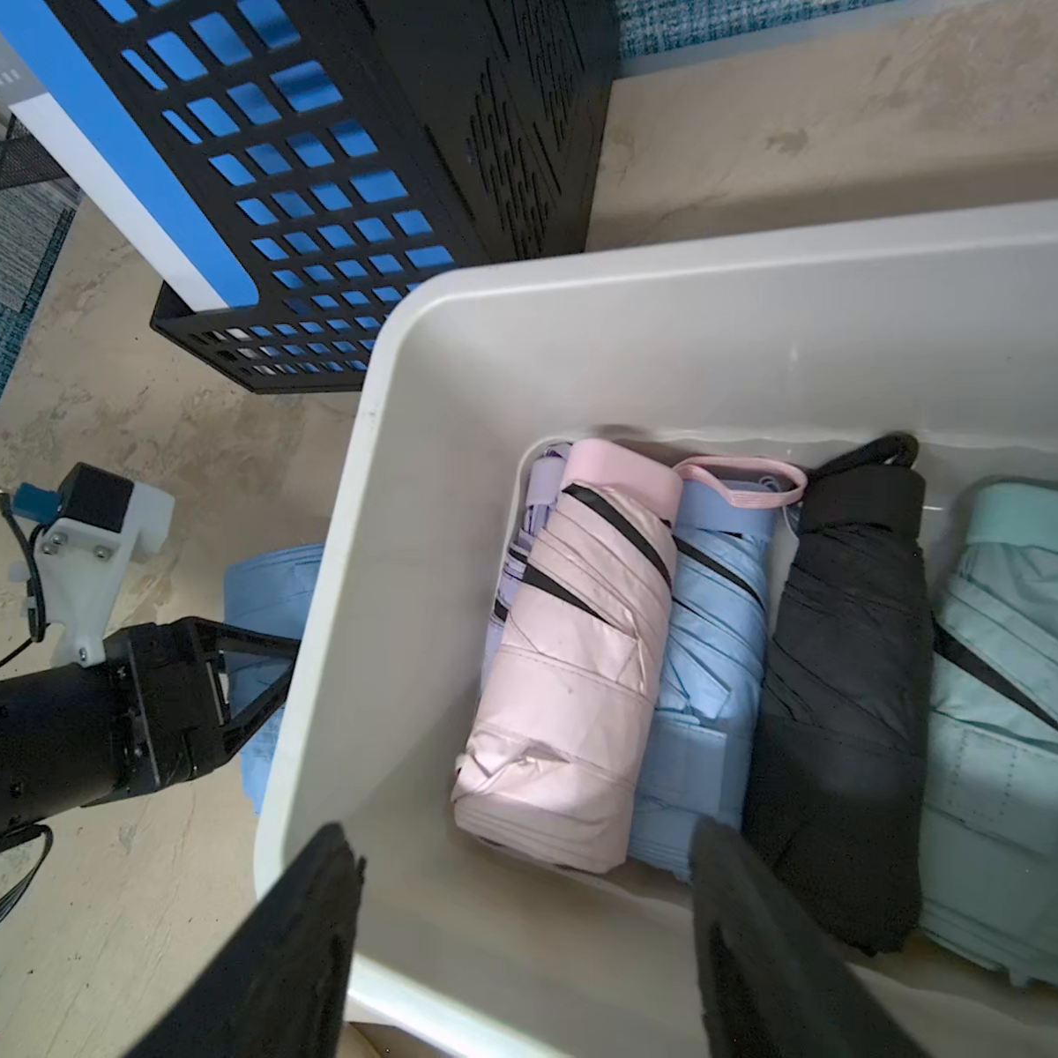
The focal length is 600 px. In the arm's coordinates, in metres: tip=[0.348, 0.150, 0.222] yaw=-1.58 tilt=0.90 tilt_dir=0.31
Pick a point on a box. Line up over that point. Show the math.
Box: at (786, 257)
Spot straight below the gripper: (672, 812)
Gap right in the picture ≈ 0.061 m
Gap up in the picture ≈ 0.146 m
Picture right, in the arm's axes = (cos(yaw), sin(yaw)) = (cos(-1.58), sin(-1.58)) = (-0.009, -1.000)
Picture up, in the arm's axes = (-sin(yaw), cos(yaw)) = (1.000, -0.009)
Move = gap right × picture right + gap up × picture up = 0.061 × (-0.009, -1.000) + 0.146 × (1.000, -0.009) = (0.145, -0.062) m
New position = tip + move = (0.348, 0.150) + (0.145, -0.062) = (0.493, 0.088) m
Distance to move = √(0.145² + (-0.062)²) = 0.158 m
Lined up before the move (within 0.02 m)? 0.158 ≥ 0.02, so no
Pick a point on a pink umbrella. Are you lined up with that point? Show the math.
Pink umbrella: at (573, 660)
Spot straight below the gripper: (672, 812)
Gap right in the picture ≈ -0.025 m
Gap up in the picture ≈ 0.049 m
Picture right, in the arm's axes = (cos(yaw), sin(yaw)) = (cos(-1.58), sin(-1.58)) = (-0.009, -1.000)
Picture up, in the arm's axes = (-sin(yaw), cos(yaw)) = (1.000, -0.009)
Move = gap right × picture right + gap up × picture up = -0.025 × (-0.009, -1.000) + 0.049 × (1.000, -0.009) = (0.049, 0.025) m
New position = tip + move = (0.348, 0.150) + (0.049, 0.025) = (0.397, 0.175) m
Distance to move = √(0.049² + 0.025²) = 0.055 m
Lined up (within 0.02 m)? 0.055 ≥ 0.02, so no
